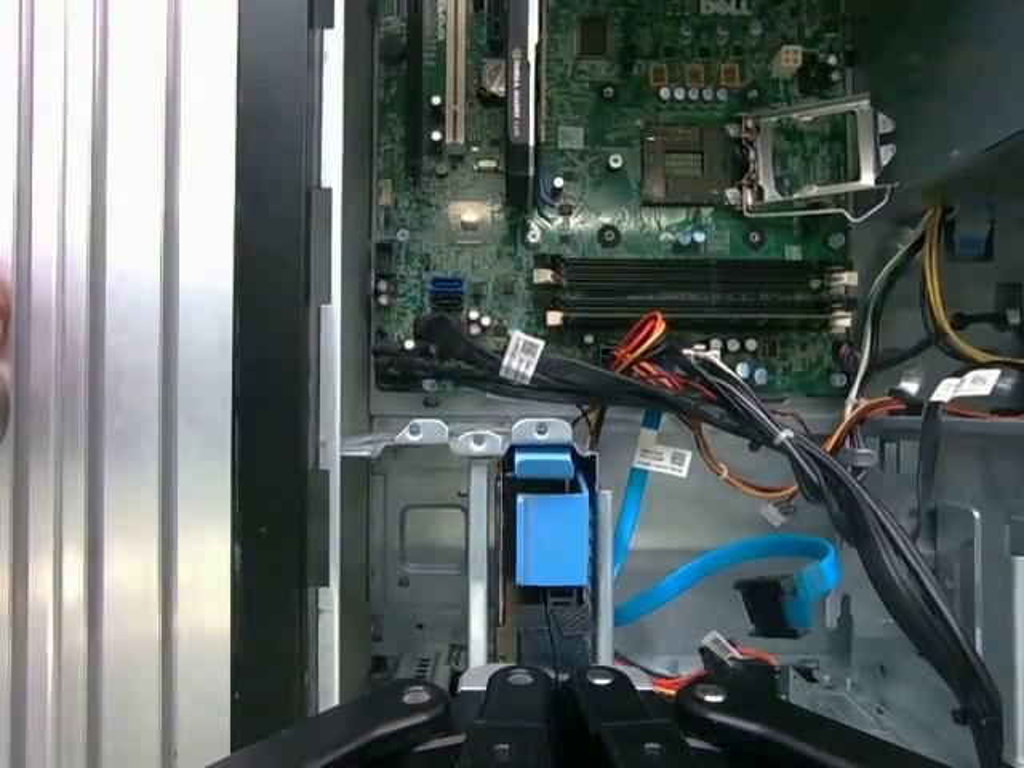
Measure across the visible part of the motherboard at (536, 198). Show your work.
Physical span ≈ 22.6 cm
Opposite edges: (376, 198), (828, 198)
Span in pixels = 828 - 376 = 452 px
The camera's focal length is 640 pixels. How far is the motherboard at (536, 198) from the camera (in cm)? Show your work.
Depth = focal length × physical span / span in pixels = 640 × 22.6 / 452 = 32.0 cm
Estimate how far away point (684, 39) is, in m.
0.326
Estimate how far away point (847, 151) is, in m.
0.324
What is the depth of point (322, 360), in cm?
17.2
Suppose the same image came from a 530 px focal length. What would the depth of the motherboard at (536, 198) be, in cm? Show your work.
Depth = focal length × physical span / span in pixels = 530 × 22.6 / 452 = 26.5 cm
